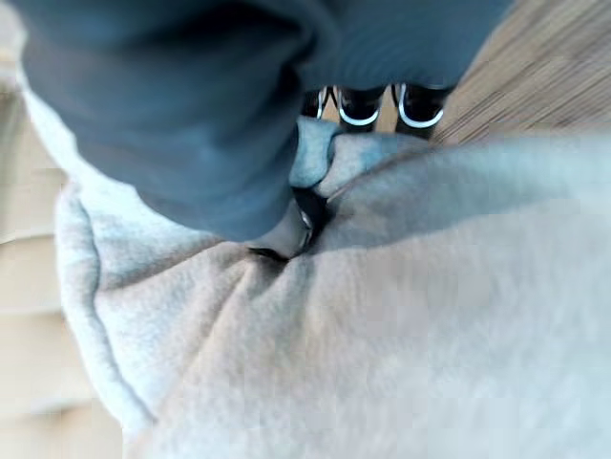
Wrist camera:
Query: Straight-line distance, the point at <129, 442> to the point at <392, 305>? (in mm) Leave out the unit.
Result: 80
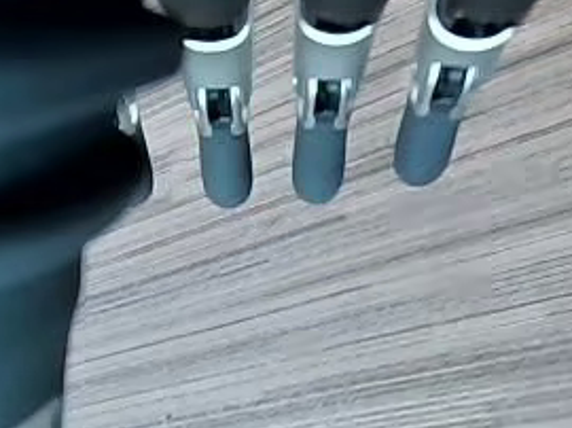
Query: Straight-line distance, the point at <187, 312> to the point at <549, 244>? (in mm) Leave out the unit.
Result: 396
